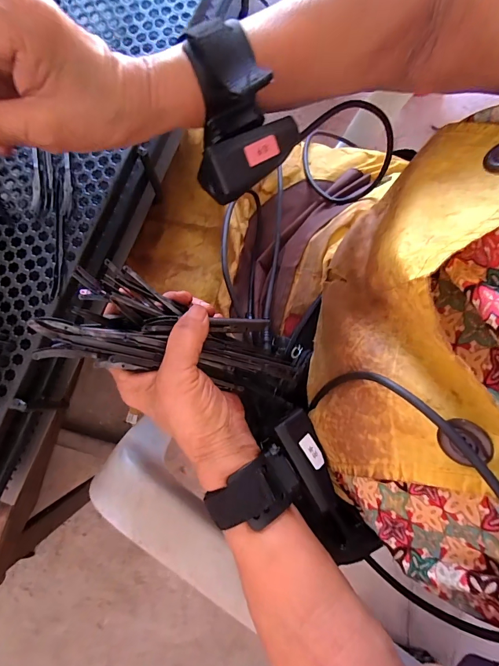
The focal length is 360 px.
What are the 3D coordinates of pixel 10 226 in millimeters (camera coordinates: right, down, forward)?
(-180, -79, 261)

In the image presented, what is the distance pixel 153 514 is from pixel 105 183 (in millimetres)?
241

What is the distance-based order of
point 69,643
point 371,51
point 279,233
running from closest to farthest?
point 371,51, point 279,233, point 69,643

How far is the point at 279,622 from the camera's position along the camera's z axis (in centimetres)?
20.7

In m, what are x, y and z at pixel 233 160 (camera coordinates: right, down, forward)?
(-0.011, -0.105, 0.222)

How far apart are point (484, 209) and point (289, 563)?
0.745 feet

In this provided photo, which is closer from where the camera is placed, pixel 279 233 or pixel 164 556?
pixel 164 556

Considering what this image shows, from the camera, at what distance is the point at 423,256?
191 millimetres

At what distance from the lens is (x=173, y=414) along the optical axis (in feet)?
0.739

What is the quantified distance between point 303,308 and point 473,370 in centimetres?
14.5

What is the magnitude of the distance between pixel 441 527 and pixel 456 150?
0.231 metres

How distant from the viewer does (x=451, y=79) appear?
24.4cm

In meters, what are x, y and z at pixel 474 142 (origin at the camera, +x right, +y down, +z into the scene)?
(0.142, -0.121, 0.239)

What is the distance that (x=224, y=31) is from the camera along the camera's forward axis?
0.193 m

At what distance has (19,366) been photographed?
9.72 inches

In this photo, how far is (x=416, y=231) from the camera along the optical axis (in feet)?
0.698

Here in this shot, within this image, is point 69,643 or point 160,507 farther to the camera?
point 69,643

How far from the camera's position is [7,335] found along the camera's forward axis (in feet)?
0.821

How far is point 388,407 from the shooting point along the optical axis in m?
0.217

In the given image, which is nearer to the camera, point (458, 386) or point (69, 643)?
point (458, 386)

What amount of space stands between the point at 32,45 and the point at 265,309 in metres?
0.242

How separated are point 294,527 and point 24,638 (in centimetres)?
90.8

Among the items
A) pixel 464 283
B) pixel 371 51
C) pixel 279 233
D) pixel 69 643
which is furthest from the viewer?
pixel 69 643
